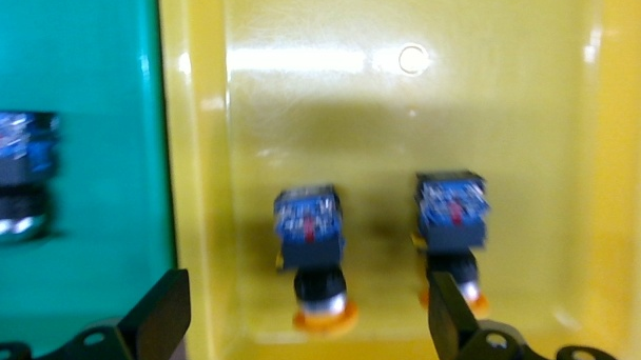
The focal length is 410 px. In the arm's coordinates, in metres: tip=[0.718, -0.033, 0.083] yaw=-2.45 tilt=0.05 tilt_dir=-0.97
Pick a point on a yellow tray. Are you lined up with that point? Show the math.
Yellow tray: at (369, 33)
Spot straight below the gripper: (318, 239)
Error right in the image ≈ 0.030 m
Error up in the image ≈ 0.111 m
Image right, in the arm's axes = (cos(yaw), sin(yaw)) = (cos(-2.45), sin(-2.45)) = (-0.770, -0.638)
Image up, in the arm's axes = (-sin(yaw), cos(yaw)) = (0.638, -0.770)
Move = error right × image right + error up × image up = 0.030 × (-0.770, -0.638) + 0.111 × (0.638, -0.770) = (0.048, -0.105) m
New position = tip + move = (0.718, -0.033) + (0.048, -0.105) = (0.766, -0.138) m
Length of the move = √(0.048² + (-0.105)²) = 0.115 m
Lined up (within 0.02 m)? 0.115 ≥ 0.02, so no
